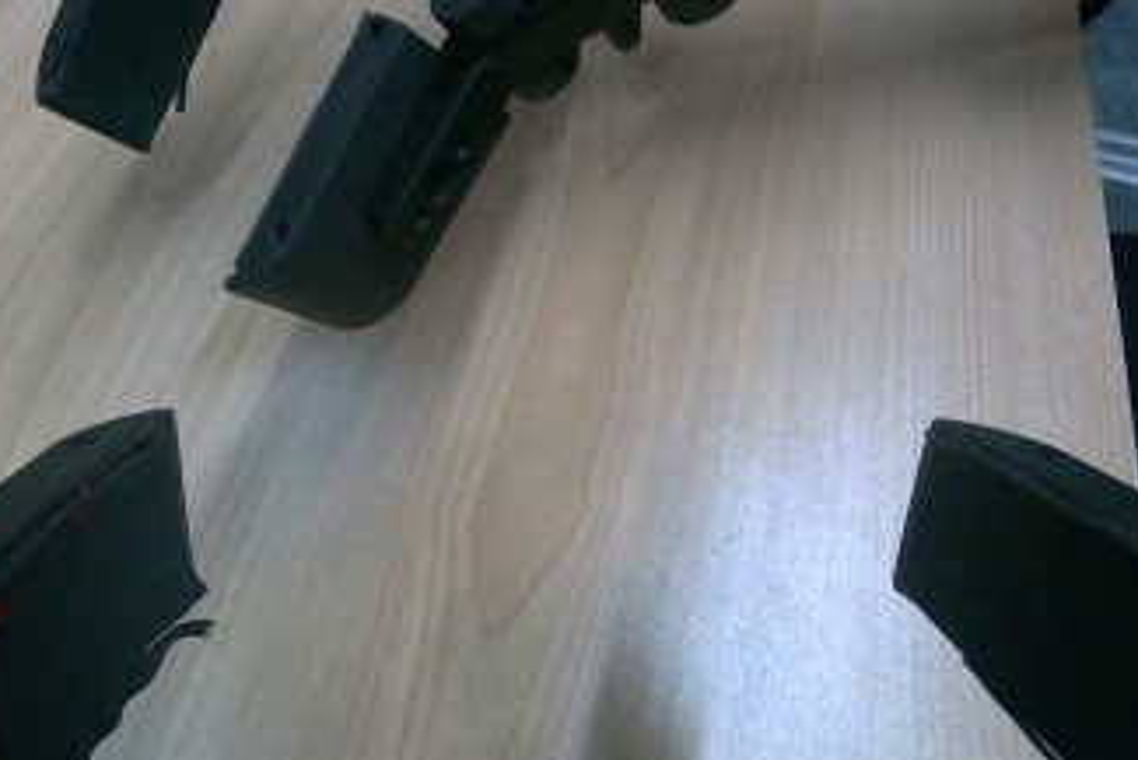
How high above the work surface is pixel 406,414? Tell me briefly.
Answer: Its height is 0.0 cm.
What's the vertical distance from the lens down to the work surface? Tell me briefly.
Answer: The camera is at 14.9 cm.
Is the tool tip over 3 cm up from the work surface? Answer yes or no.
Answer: yes
